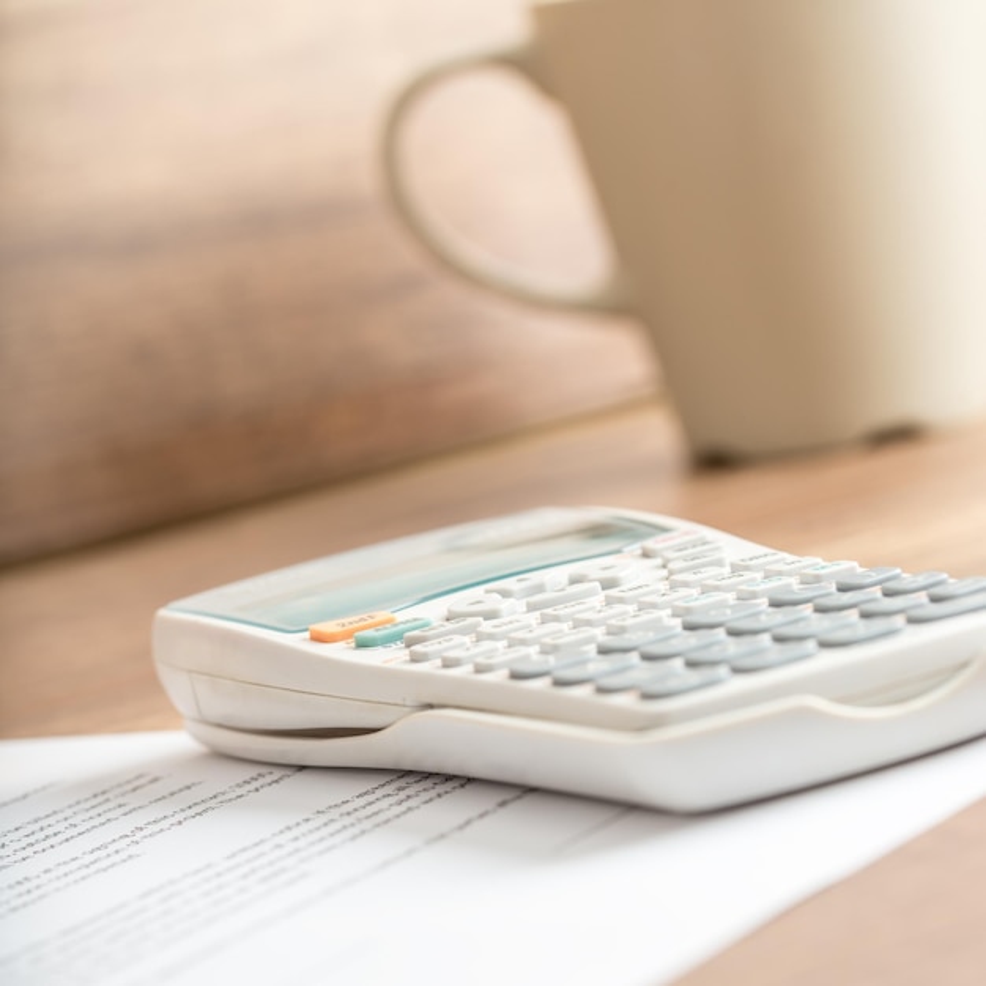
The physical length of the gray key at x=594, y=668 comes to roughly 1.1cm.
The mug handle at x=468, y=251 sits 58.5cm from the camera.
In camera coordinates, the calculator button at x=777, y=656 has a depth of 30.5cm.
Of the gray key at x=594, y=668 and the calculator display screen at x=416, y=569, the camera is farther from the calculator display screen.
